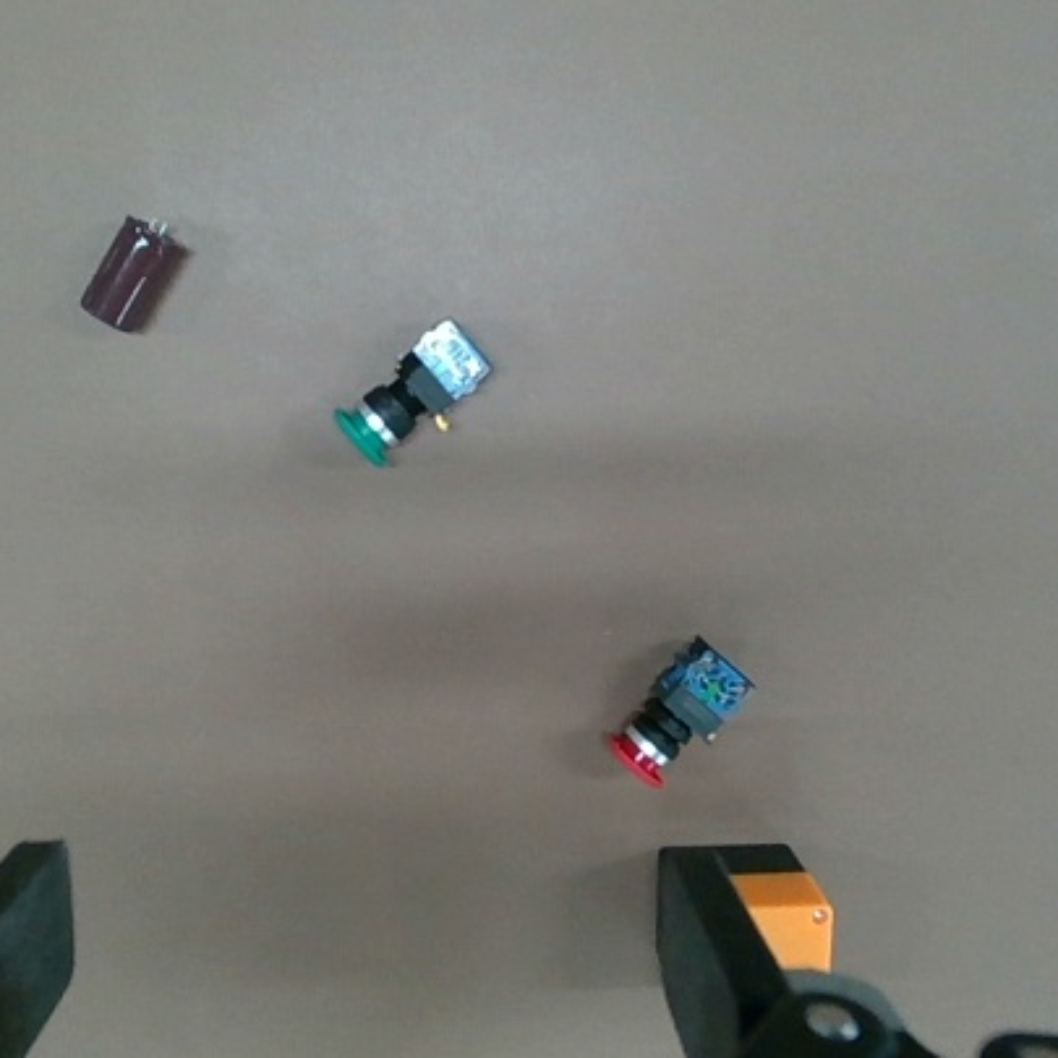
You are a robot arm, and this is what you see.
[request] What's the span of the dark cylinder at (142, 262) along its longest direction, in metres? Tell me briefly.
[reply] The longest visible dimension of the dark cylinder at (142, 262) is 0.06 metres.
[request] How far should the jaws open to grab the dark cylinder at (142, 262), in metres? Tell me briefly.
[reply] The span of the dark cylinder at (142, 262) from edge to edge is 0.03 metres.
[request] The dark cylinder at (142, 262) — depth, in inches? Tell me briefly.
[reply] In this image, the depth of the dark cylinder at (142, 262) is roughly 19 inches.
